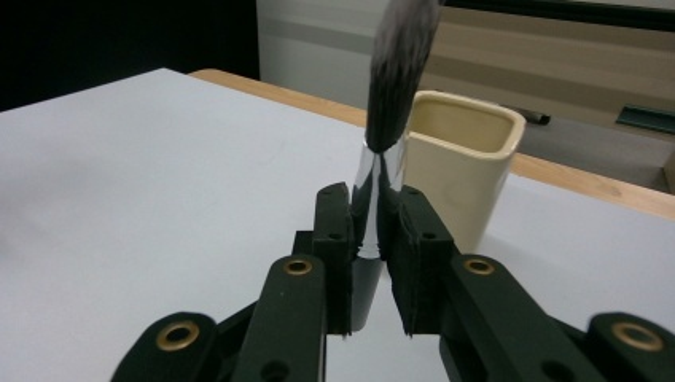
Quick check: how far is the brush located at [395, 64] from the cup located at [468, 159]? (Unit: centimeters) 13.7 centimeters
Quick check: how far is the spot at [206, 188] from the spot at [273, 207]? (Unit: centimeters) 7.4 centimeters
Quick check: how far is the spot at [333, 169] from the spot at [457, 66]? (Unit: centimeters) 116.8 centimeters
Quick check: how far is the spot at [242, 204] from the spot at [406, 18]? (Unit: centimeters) 27.5 centimeters
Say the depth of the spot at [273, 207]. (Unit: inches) Estimated at 12.3 inches.
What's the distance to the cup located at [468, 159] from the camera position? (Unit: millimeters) Around 190 millimeters.
